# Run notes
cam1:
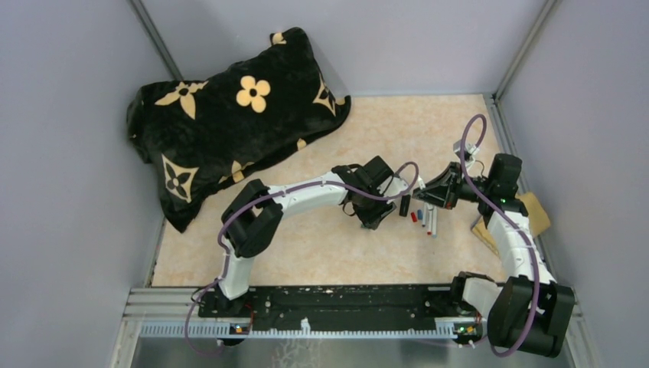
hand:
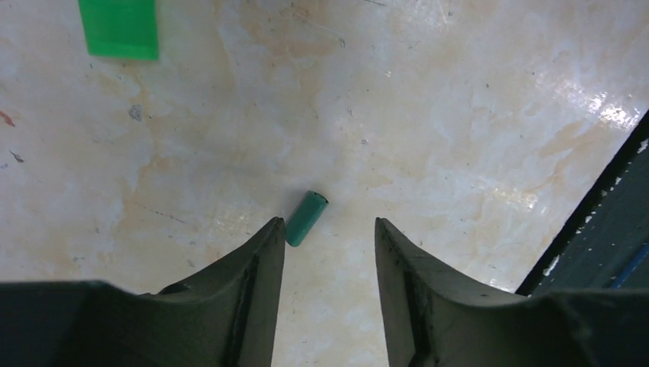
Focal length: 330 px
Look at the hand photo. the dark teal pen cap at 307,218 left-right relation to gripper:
left
